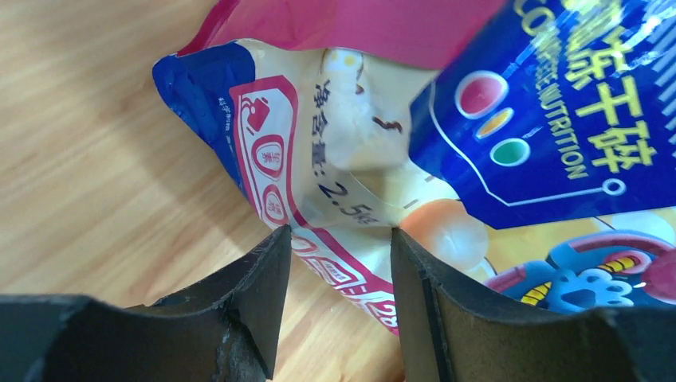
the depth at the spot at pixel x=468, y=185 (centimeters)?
11.1 cm

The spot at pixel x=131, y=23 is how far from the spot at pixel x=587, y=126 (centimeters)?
19.7 cm

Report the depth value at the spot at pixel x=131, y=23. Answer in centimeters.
16.8 cm

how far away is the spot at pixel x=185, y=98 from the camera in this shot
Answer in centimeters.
15.4 cm

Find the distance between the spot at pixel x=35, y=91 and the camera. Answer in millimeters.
147 mm

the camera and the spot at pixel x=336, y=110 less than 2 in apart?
No

